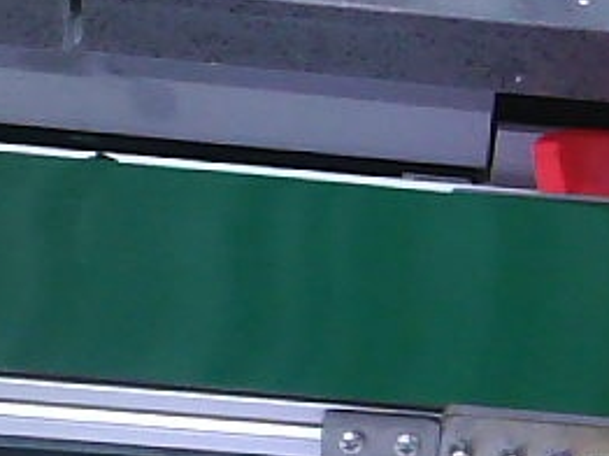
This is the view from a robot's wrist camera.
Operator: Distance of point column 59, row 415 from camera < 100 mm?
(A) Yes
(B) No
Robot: B
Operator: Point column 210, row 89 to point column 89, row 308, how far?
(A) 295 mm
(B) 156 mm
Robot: A
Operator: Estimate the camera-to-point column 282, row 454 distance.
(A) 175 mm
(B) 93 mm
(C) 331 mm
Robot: C
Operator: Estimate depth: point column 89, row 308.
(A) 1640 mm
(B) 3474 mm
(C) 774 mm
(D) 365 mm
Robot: D
